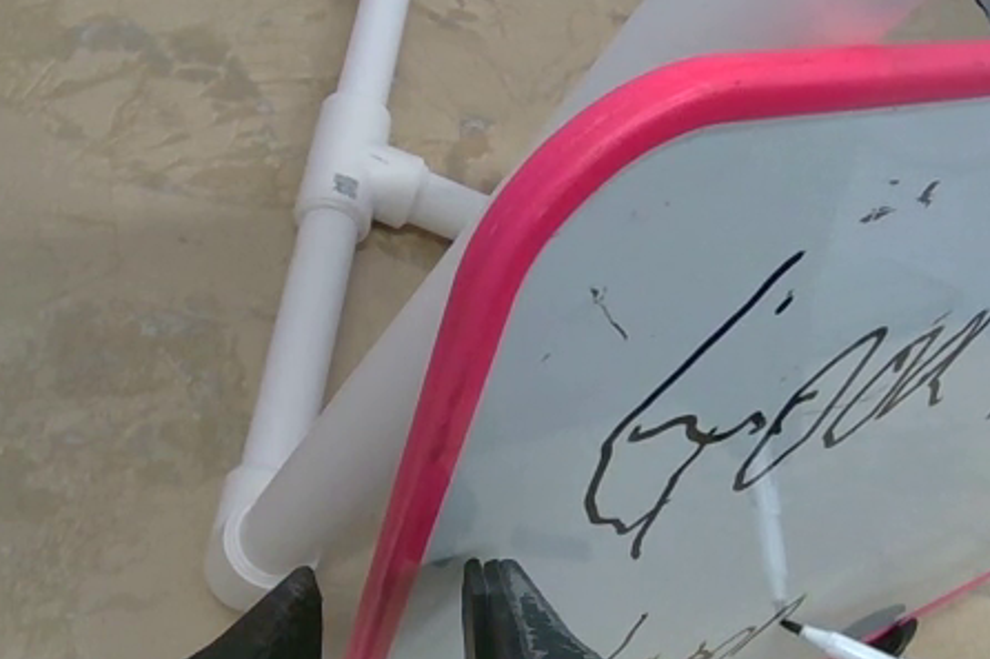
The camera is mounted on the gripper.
Input: What lateral offset do the fingertips have to make up to be aligned with the whiteboard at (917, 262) in centimeters? Answer in JSON. Use signs: + is left.
Output: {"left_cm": -8.0}
Input: Report the distance the whiteboard lies ahead of the fingertips along the gripper's heading. [centimeters] Answer in JSON.
Output: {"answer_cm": 3.6}
